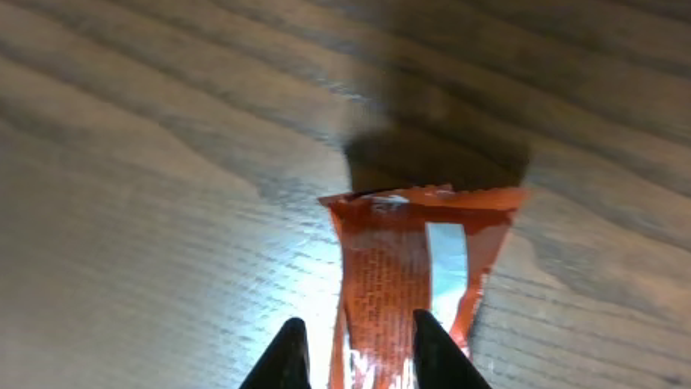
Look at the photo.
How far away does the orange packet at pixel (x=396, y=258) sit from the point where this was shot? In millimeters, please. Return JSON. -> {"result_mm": 112}
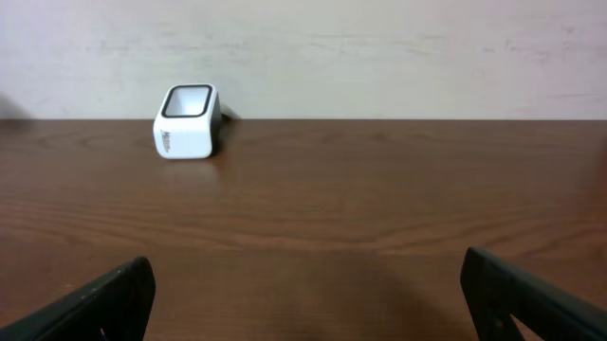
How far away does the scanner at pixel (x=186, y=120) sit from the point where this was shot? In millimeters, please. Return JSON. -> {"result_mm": 457}
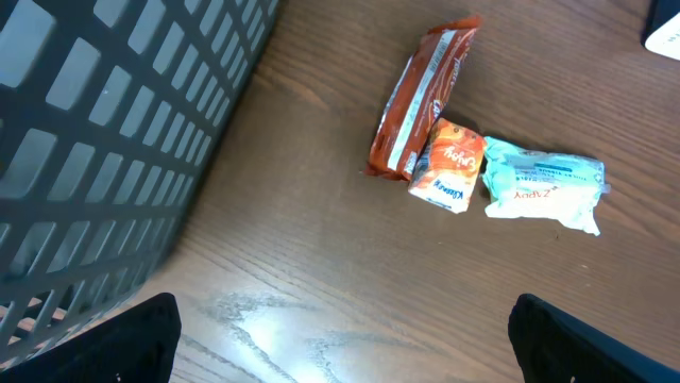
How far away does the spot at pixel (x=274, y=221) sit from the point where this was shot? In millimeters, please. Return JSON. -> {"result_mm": 332}
